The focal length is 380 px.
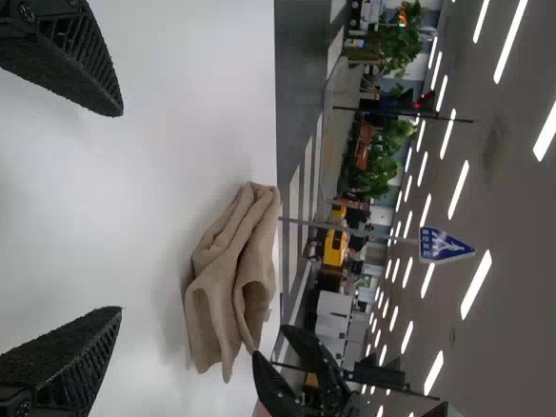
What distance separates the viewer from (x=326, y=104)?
6725 mm

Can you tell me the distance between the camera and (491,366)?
14.303 feet

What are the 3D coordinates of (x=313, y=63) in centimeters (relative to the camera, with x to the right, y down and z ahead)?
(50.0, -204.7, 527.2)

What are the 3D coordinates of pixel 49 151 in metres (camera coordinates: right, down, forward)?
(-0.130, -0.032, 0.209)

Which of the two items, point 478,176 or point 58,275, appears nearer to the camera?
point 58,275

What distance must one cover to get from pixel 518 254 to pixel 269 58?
4560mm

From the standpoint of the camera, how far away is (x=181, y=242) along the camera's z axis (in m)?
0.39

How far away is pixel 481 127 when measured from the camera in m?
6.20

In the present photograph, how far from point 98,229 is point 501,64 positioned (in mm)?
6776

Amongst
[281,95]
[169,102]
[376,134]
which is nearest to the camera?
[169,102]

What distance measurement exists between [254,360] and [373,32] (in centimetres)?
980.6

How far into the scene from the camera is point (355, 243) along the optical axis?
9584 millimetres

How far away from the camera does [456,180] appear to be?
7217 millimetres

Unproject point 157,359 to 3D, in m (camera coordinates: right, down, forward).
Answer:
(-0.122, 0.153, 0.374)

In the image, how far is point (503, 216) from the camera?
15.612ft

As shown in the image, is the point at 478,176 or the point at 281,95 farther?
the point at 478,176

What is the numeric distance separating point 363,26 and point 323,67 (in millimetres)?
3565

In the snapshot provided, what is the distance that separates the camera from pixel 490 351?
445.7 centimetres

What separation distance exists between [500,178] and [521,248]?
1.32 meters

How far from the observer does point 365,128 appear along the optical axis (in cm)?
1116.0

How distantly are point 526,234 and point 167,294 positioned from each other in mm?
4623

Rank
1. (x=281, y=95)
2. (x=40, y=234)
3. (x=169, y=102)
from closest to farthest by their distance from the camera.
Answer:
1. (x=40, y=234)
2. (x=169, y=102)
3. (x=281, y=95)

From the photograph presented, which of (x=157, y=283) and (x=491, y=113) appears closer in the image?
(x=157, y=283)
